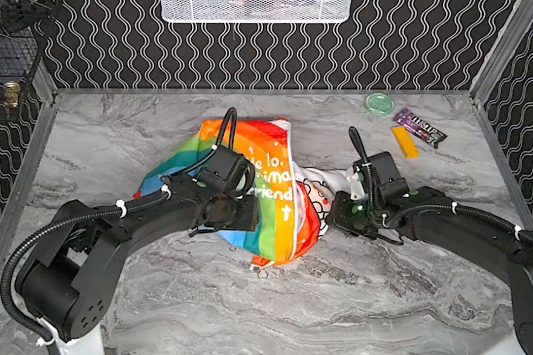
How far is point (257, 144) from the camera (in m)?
0.978
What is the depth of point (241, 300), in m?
0.874
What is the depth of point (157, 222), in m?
0.581
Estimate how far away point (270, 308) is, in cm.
86.4
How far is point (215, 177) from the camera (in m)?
0.745
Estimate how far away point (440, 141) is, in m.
1.108
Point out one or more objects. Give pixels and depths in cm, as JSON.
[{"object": "green round plastic lid", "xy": [378, 102], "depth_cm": 118.2}, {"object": "purple M&M's candy packet", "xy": [416, 124], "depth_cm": 113.4}]
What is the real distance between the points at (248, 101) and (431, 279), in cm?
60.5
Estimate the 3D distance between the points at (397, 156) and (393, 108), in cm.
14.9
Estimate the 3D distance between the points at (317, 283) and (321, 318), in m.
0.066
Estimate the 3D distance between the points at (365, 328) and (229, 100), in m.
0.645
